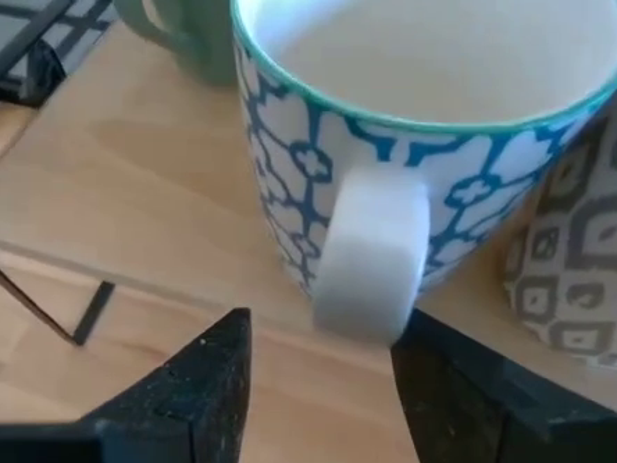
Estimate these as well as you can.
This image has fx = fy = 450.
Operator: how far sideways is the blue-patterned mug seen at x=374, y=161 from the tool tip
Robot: 0.6 cm right
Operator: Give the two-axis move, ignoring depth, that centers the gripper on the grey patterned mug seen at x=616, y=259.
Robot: 7.4 cm right and 1.4 cm up
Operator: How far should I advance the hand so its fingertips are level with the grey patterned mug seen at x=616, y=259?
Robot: 0.9 cm
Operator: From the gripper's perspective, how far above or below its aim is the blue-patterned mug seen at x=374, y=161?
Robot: 4.3 cm up
